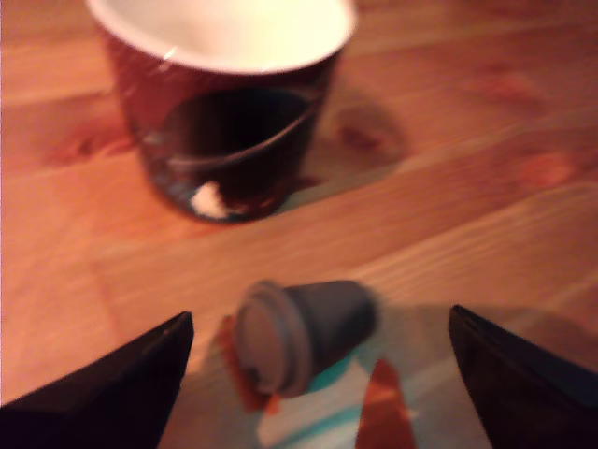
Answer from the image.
Prompt: Which one's further back, the spot at pixel (568,219) or the spot at pixel (339,18)?
A: the spot at pixel (339,18)
B: the spot at pixel (568,219)
Response: B

Prompt: Give me the depth of the spot at pixel (420,271).
A: 2.2 centimeters
B: 4.5 centimeters
C: 9.1 centimeters
D: 18.4 centimeters
Response: D

Prompt: Depth comparison between the spot at pixel (176,375) and the spot at pixel (246,183): which is farther?
A: the spot at pixel (176,375)
B: the spot at pixel (246,183)
Response: B

Prompt: In this picture, how far from the camera is the spot at pixel (220,299)?
A: 15.8 centimeters
B: 31.9 centimeters
C: 7.8 centimeters
Response: A

Prompt: What's the distance from my viewpoint to the spot at pixel (247,215)?
A: 17.6 centimeters
B: 11.8 centimeters
Response: A

Prompt: Tell me the distance between the spot at pixel (176,375) and the spot at pixel (220,299).
A: 13.8 centimeters
B: 6.2 centimeters
C: 4.1 centimeters
D: 9.2 centimeters
Response: C

